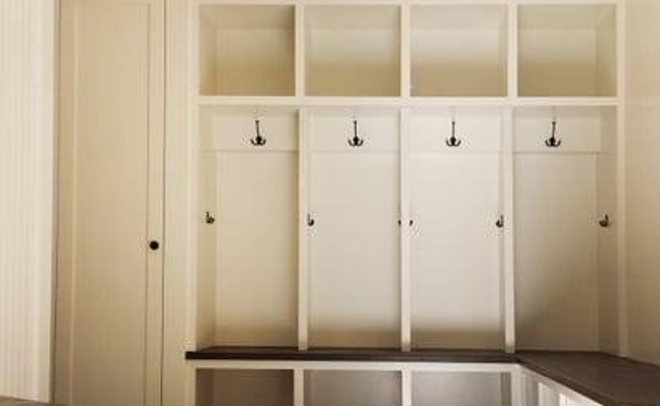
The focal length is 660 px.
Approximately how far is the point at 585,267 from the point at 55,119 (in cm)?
293

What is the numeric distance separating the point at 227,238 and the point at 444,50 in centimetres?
163

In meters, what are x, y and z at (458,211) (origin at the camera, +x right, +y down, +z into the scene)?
(0.72, 0.05, 3.69)

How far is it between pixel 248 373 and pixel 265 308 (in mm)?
371

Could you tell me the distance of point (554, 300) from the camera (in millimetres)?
3610

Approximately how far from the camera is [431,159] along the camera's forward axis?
371 centimetres

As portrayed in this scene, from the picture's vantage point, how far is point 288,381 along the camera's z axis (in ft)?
12.1

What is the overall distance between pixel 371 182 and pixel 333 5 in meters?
0.97

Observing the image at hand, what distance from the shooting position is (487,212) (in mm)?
3676

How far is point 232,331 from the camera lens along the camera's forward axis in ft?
12.2

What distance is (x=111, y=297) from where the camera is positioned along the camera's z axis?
340cm

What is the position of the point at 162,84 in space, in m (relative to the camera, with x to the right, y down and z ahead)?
(-0.85, -0.61, 3.43)

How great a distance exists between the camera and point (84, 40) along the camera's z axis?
347 centimetres

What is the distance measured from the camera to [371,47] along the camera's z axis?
3.80 m

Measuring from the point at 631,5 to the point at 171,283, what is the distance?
269cm

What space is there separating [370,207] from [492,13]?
123 centimetres

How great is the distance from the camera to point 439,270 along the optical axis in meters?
3.69

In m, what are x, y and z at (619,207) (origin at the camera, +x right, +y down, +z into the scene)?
(1.45, 0.02, 3.27)
